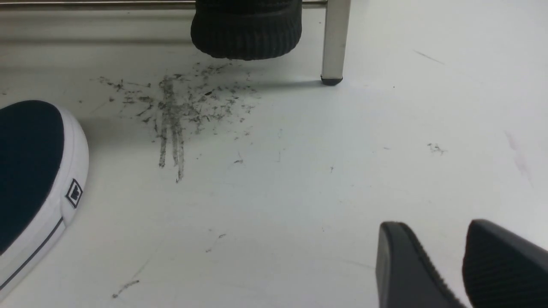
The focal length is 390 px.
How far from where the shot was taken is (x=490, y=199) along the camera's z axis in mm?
267

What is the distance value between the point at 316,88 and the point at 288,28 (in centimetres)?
8.0

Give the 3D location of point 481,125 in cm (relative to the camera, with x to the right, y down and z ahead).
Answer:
(16.2, -2.9, 31.7)

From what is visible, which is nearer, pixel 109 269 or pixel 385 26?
pixel 109 269

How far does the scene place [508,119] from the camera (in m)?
0.320

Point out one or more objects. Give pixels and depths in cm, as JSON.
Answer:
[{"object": "shelf leg", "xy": [335, 39], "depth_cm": 32.4}]

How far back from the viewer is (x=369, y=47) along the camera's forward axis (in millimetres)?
409

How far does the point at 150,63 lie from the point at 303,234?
26.9cm

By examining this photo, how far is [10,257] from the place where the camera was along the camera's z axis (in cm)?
23.5

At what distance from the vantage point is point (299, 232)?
0.855 ft

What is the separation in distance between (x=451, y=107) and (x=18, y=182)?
1.098 feet

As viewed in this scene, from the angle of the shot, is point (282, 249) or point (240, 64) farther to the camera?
point (240, 64)

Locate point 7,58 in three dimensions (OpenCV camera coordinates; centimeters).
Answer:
(-31.6, -11.8, 44.6)

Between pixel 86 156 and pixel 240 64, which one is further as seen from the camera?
pixel 240 64

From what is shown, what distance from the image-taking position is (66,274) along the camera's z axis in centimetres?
25.2

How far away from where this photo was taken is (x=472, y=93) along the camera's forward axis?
1.135 ft

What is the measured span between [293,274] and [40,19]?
492 millimetres

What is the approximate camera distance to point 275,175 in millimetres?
296
